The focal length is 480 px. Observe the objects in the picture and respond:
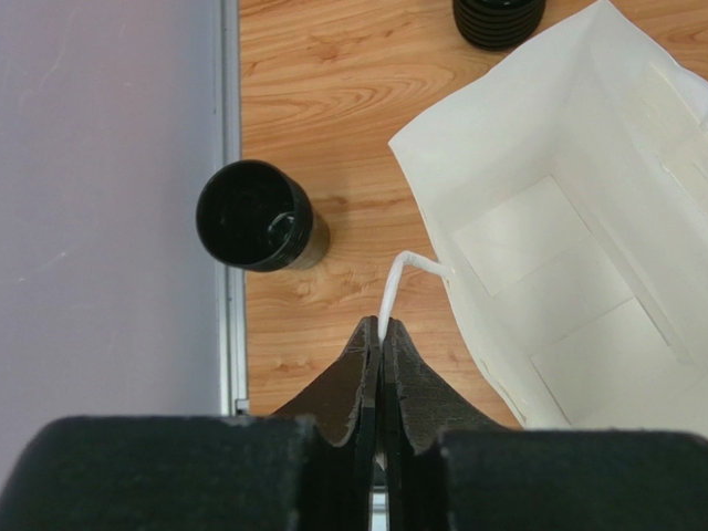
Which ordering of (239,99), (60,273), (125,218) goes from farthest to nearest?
(239,99), (125,218), (60,273)

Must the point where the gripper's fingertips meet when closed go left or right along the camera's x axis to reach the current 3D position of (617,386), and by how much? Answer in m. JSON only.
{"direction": "right", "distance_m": 0.198}

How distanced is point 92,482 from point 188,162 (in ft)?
1.825

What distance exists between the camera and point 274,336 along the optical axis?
511 mm

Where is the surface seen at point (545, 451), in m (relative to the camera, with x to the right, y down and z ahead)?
(0.013, 0.012, 0.031)

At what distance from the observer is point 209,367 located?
534mm

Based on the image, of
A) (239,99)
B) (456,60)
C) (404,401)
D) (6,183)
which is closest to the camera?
(404,401)

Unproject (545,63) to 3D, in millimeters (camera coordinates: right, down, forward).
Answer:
(91, -95, 219)

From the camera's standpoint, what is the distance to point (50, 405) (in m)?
0.363

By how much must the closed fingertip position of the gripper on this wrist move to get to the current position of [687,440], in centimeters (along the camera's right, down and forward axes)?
(1.5, -0.7, -11.7)

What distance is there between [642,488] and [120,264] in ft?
1.539

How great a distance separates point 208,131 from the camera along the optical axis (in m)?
0.584

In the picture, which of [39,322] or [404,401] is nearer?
[404,401]

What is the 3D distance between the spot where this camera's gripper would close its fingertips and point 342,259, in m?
0.353

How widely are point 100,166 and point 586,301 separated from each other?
42.8 cm

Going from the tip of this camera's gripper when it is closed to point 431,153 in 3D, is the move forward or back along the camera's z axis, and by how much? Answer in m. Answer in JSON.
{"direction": "forward", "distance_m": 0.082}

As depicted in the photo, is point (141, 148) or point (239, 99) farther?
point (239, 99)

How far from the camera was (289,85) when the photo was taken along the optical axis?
0.542 metres

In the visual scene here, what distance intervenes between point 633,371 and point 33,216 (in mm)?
468

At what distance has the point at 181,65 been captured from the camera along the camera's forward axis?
555 millimetres

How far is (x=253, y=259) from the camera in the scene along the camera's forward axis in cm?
43.0

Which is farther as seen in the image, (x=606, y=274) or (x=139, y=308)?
(x=139, y=308)

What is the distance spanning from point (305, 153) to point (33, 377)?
1.051 feet

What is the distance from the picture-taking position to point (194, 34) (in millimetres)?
583

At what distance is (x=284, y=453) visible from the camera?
0.032 m

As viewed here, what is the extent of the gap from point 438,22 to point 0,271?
17.82 inches

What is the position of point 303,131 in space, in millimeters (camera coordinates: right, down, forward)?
(-54, -148, 531)
